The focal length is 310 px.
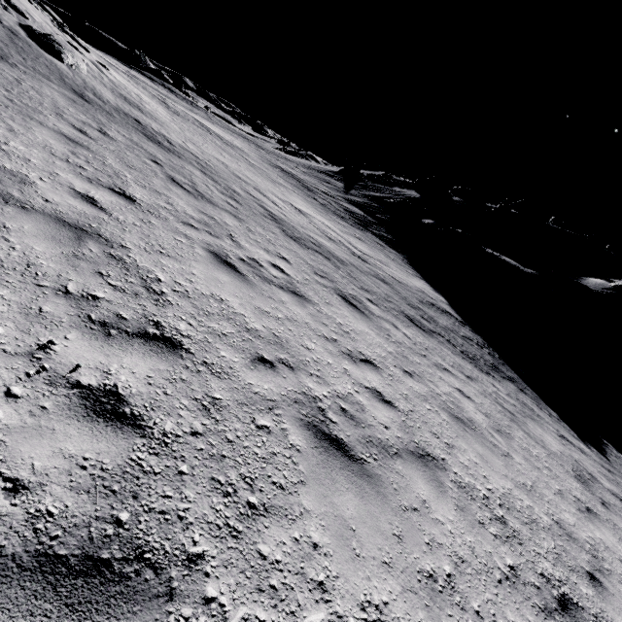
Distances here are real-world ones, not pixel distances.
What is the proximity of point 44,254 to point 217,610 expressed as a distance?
385cm

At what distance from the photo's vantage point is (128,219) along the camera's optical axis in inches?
212

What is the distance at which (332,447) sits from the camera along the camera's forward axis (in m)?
3.70

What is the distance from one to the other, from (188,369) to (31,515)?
1698mm

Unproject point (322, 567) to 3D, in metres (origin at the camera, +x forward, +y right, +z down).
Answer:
(2.50, 0.09, 2.06)

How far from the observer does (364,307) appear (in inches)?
385

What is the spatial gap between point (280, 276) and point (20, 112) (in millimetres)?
6247

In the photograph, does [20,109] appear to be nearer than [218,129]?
Yes

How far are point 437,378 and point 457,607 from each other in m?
5.70

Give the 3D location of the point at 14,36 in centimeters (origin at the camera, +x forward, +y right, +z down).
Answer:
(991, -946, -875)

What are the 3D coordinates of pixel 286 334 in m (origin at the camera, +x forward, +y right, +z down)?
(5.30, -0.42, 0.41)

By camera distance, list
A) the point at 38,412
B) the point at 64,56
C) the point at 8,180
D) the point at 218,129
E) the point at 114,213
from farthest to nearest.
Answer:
the point at 218,129 > the point at 64,56 > the point at 114,213 > the point at 8,180 > the point at 38,412

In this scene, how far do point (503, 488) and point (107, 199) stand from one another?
336 inches

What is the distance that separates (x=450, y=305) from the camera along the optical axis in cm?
1948

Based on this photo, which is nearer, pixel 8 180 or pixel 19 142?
pixel 8 180

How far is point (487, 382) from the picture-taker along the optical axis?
36.2 ft

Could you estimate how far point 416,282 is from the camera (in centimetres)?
2006

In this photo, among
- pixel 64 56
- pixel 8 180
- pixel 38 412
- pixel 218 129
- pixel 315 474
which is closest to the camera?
pixel 38 412

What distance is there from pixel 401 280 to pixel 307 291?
12162 millimetres

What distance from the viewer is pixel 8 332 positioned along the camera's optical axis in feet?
8.41

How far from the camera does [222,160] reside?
1712 cm

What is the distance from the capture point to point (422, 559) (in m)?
3.13

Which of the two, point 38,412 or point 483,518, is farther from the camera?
point 483,518
